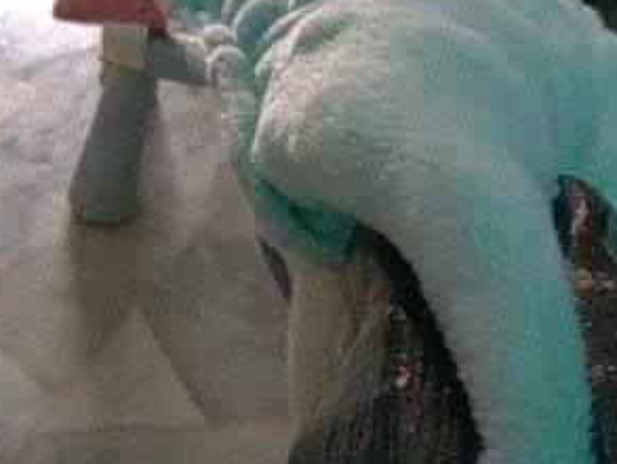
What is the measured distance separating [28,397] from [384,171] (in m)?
1.015

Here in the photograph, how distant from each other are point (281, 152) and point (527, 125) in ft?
0.084

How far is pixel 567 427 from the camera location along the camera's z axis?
59mm

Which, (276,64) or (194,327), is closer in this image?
(276,64)

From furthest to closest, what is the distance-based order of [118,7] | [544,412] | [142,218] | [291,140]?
1. [142,218]
2. [118,7]
3. [291,140]
4. [544,412]

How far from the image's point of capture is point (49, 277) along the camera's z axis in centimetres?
112.8

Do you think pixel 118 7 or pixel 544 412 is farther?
pixel 118 7

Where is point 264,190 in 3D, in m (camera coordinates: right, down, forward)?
(-0.004, -0.005, 0.095)

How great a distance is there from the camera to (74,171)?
1.167 metres

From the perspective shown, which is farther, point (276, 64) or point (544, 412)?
point (276, 64)

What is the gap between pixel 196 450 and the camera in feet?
3.345

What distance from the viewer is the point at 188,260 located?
120.1 cm

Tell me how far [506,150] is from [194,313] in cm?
108.7

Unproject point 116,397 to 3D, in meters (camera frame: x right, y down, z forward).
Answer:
(-0.215, 0.189, 1.042)

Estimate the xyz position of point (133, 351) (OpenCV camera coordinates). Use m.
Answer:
(-0.206, 0.142, 1.089)

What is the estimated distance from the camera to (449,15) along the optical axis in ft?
0.321

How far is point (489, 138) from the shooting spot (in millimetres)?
77

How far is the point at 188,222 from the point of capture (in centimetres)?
124.4

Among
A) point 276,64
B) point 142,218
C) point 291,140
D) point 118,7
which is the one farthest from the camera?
point 142,218

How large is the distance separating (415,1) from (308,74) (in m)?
0.020

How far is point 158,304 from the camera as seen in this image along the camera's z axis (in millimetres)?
1141
